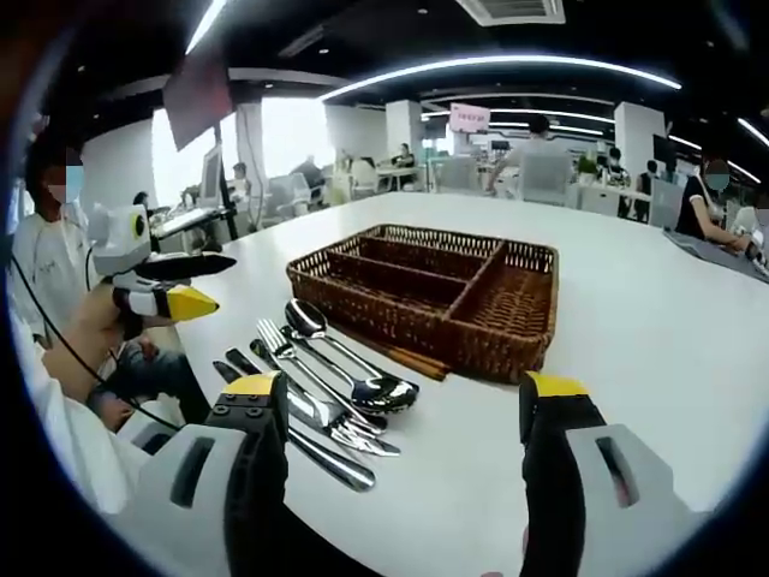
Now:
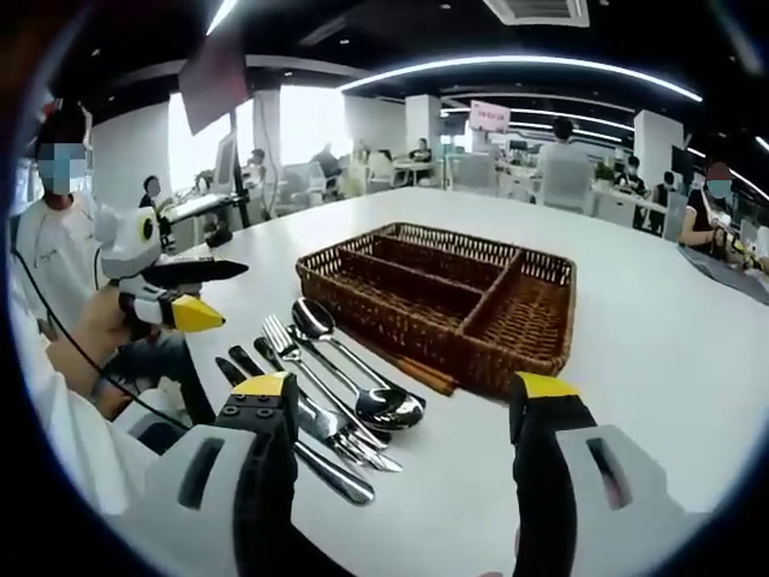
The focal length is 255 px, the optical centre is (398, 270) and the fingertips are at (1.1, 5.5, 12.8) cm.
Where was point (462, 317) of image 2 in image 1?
[448, 306]
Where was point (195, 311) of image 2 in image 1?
[189, 299]
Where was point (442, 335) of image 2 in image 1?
[430, 323]
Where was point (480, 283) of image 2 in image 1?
[464, 274]
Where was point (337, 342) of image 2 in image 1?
[330, 338]
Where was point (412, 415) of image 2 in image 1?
[406, 396]
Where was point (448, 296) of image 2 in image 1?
[435, 289]
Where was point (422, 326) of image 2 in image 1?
[410, 316]
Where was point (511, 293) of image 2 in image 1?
[496, 284]
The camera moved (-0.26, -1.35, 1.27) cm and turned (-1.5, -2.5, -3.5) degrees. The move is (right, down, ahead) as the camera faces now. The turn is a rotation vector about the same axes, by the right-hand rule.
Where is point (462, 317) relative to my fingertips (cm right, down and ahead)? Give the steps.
Same point in image 1: (448, 306)
Lens distortion: too large to triangulate
Depth by eye ≈ 29.1 cm
Right of the camera ≈ 7.5 cm
Down from the camera ≈ 5.6 cm
Offset = (right, down, depth) - fingertips = (7.5, 5.6, 29.1) - (1.1, 5.5, 12.8) = (6.4, 0.1, 16.3) cm
Between the fingers? no
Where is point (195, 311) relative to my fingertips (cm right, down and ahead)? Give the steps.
Same point in image 1: (189, 299)
Lens distortion: too large to triangulate
Depth by eye ≈ 14.9 cm
Right of the camera ≈ -15.8 cm
Down from the camera ≈ 3.2 cm
Offset = (right, down, depth) - fingertips = (-15.8, 3.2, 14.9) - (1.1, 5.5, 12.8) = (-16.9, -2.3, 2.1) cm
Between the fingers? no
